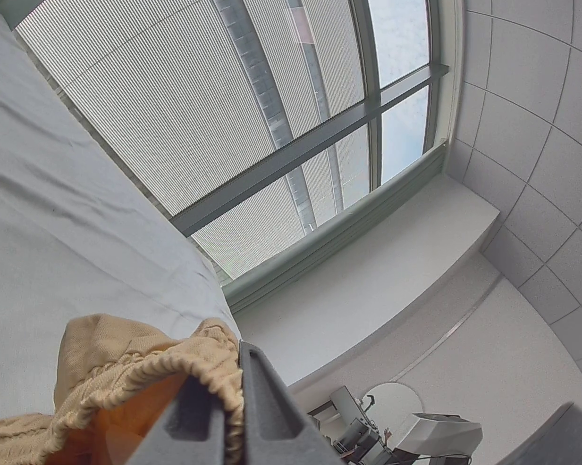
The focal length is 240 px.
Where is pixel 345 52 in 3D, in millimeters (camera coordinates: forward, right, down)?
(1364, 406, -1131)

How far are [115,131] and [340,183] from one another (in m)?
1.65

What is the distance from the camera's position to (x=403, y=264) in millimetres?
2218

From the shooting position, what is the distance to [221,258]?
1.78 m

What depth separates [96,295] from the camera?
0.39 metres

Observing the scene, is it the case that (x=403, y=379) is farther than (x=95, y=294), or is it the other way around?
(x=403, y=379)

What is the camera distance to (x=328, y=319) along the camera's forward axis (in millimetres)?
2062

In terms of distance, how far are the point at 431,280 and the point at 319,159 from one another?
4.775ft

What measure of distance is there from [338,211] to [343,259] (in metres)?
0.46

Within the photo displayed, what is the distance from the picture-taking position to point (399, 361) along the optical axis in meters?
2.36

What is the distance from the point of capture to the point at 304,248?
2.02 metres

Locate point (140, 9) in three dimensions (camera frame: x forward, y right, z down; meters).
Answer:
(0.639, -0.558, -0.936)

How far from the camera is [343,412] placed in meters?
1.90

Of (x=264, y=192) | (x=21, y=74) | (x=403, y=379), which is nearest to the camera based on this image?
(x=21, y=74)

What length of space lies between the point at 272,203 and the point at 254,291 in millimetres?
787

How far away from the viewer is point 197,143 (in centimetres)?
121.6

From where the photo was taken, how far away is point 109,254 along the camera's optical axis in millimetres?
507

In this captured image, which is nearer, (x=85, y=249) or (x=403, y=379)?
(x=85, y=249)

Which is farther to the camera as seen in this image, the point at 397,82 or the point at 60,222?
the point at 397,82

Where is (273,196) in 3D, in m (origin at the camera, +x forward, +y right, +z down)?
(1.677, -0.116, -0.245)

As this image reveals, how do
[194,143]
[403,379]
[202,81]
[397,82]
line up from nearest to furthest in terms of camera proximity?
[202,81]
[194,143]
[397,82]
[403,379]

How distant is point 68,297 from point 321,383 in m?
2.56

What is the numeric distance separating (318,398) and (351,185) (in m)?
2.05
